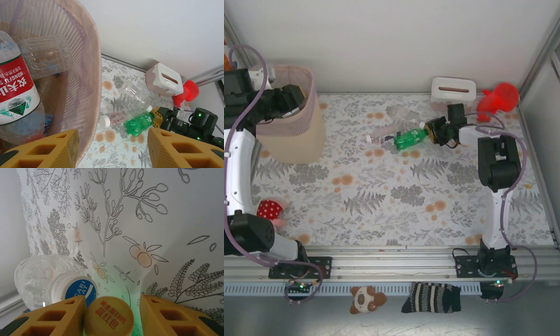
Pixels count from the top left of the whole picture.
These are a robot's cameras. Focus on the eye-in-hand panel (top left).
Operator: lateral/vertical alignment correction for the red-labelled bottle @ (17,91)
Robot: 0.103 m to the left and 0.001 m up
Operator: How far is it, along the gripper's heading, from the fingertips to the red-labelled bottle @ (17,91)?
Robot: 0.060 m
